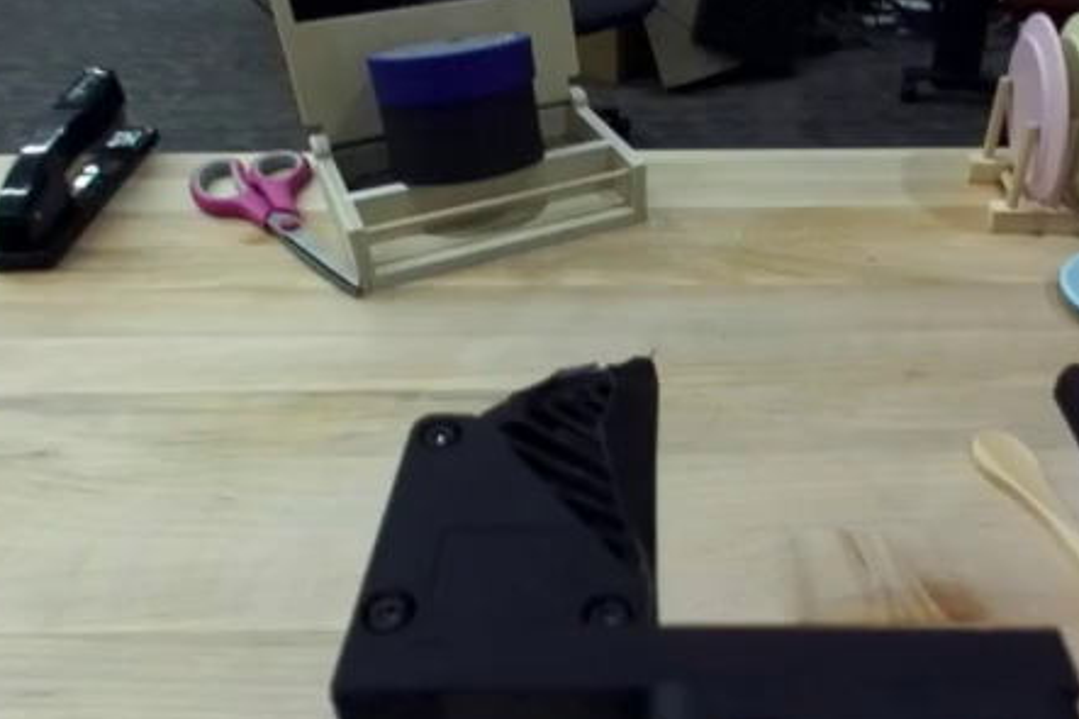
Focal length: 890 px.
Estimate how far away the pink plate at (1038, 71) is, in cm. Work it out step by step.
Real span ≈ 10.9 cm
Edges: (1038, 13), (1038, 198)
Span in pixels = 198 − 13 = 185 px
Depth = focal length × real span ÷ span in pixels = 890 × 10.9 ÷ 185 = 52.4 cm
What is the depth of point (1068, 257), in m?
0.540
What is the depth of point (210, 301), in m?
0.507
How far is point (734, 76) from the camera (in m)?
3.035
